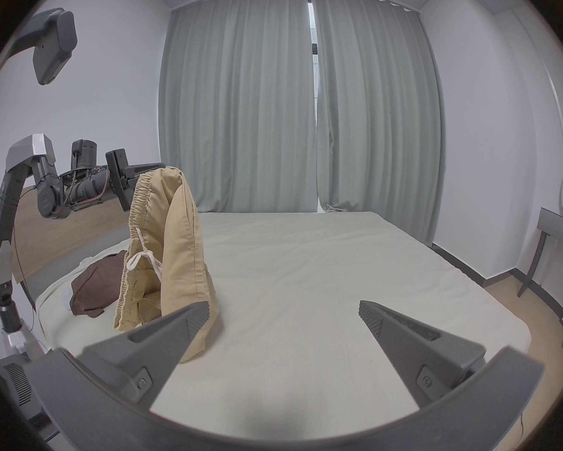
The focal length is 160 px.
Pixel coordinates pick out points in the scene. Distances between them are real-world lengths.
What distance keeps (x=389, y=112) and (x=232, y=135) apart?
142.3 centimetres

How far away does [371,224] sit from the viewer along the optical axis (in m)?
1.109

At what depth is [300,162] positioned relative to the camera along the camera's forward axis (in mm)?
1330

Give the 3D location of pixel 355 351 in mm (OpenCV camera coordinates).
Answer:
(162, 280, 284)

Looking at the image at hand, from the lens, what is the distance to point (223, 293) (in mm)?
494

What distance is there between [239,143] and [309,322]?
139.1 cm

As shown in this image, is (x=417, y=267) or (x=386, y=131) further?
(x=386, y=131)

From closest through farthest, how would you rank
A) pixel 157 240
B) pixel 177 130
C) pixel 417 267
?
pixel 157 240, pixel 417 267, pixel 177 130

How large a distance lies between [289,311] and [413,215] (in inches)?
64.43

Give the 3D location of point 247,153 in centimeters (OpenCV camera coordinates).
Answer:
(-30.2, -62.6, 132.9)

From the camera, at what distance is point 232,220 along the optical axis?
125.5 cm

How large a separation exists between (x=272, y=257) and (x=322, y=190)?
36.68 inches

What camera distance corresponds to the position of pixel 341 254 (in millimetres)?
713

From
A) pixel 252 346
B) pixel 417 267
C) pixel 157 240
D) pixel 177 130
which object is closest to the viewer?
pixel 157 240

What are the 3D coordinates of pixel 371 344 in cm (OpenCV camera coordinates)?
(20.7, 27.6, 29.2)

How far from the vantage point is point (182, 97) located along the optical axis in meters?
1.120

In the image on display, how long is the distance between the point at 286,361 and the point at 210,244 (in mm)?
712

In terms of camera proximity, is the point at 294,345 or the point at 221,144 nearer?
the point at 294,345

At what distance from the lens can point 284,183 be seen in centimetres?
140.9

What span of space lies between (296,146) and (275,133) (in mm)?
209

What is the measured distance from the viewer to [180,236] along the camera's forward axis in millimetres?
228

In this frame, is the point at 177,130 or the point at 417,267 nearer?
the point at 417,267

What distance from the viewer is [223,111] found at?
46.38 inches
